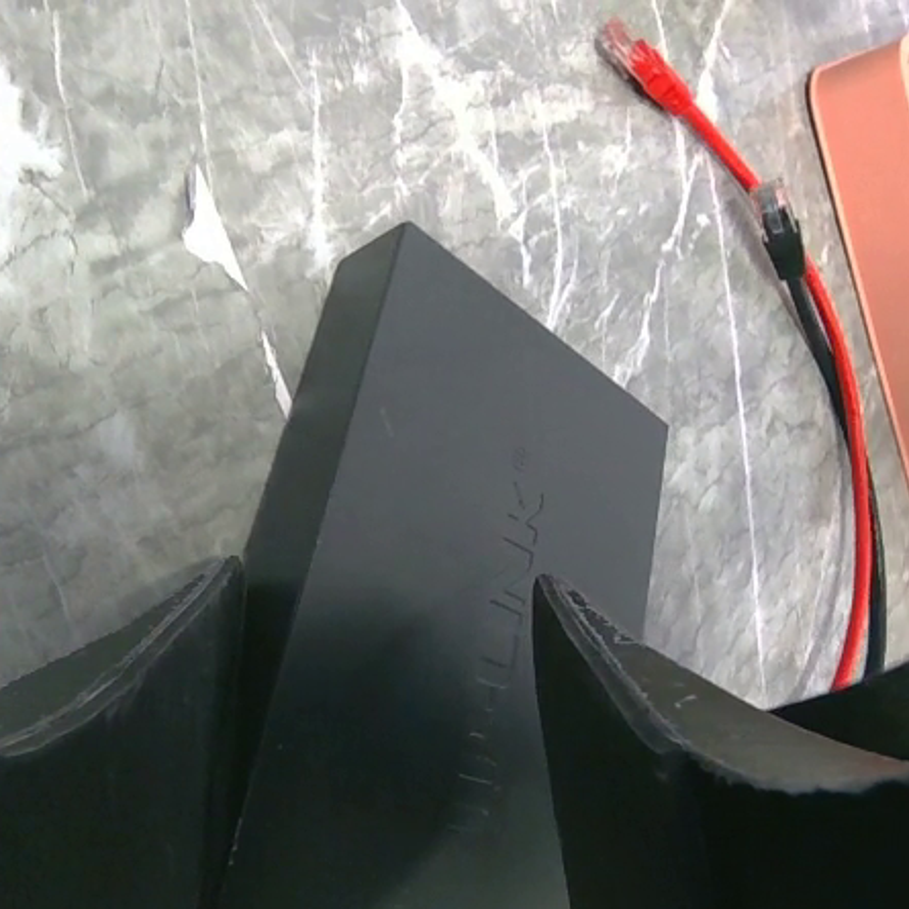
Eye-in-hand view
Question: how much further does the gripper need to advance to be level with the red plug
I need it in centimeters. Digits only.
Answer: 20.8

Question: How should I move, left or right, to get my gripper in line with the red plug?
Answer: right

